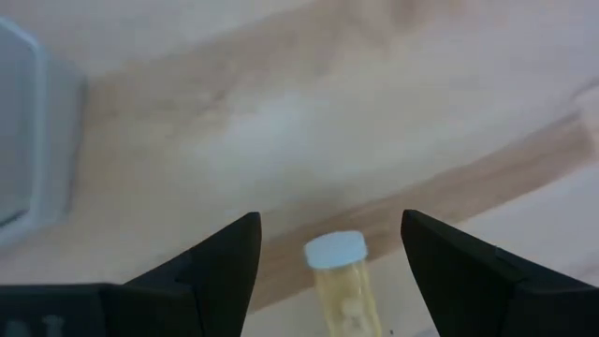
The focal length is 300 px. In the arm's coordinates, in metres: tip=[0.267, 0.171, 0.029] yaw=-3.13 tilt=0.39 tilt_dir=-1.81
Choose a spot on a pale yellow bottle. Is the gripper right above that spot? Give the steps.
Pale yellow bottle: pixel (339, 271)
Where the gripper would land: (314, 212)
Error right in the image ≈ 0.009 m
Error up in the image ≈ -0.025 m
Image right, in the arm's axes = (cos(yaw), sin(yaw)) = (cos(-3.13), sin(-3.13)) = (-1.000, -0.012)
Image up, in the arm's axes = (-sin(yaw), cos(yaw)) = (0.012, -1.000)
Move = error right · image right + error up · image up = 0.009 · (-1.000, -0.012) + (-0.025) · (0.012, -1.000) = (-0.009, 0.025) m
Goal = tip + move = (0.267, 0.171) + (-0.009, 0.025) = (0.258, 0.196) m
Distance to move = √((-0.009)² + 0.025²) = 0.027 m
Lined up (within 0.02 m)? 0.027 ≥ 0.02, so no
